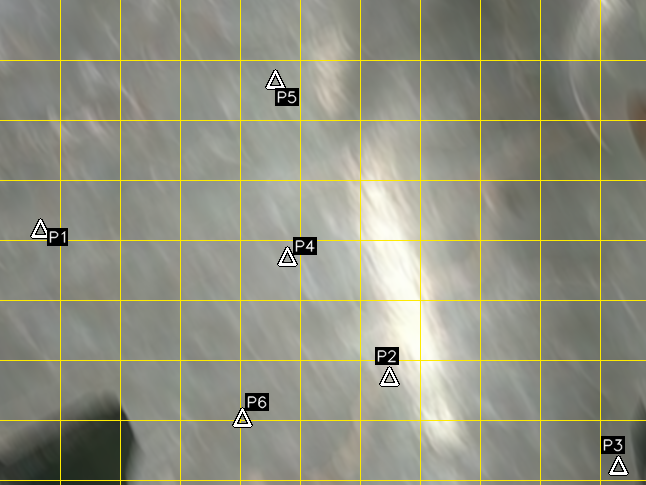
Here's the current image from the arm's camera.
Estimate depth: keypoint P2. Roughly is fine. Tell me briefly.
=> It's about 14 inches away.
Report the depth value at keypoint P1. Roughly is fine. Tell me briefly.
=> It's about 14 inches away.
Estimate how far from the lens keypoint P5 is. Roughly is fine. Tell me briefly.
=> 13 inches from the camera.
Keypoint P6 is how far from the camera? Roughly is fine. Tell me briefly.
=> Looks like 15 inches.
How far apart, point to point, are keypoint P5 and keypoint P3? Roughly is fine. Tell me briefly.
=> roughly 8 inches
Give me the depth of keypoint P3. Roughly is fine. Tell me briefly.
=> Maybe 14 inches.
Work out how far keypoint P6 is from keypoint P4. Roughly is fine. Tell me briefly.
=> It's about 3 inches.
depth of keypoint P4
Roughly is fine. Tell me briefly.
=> The camera is 14 inches from keypoint P4.
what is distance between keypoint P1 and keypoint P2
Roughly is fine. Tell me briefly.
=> Straight line: 6 inches.
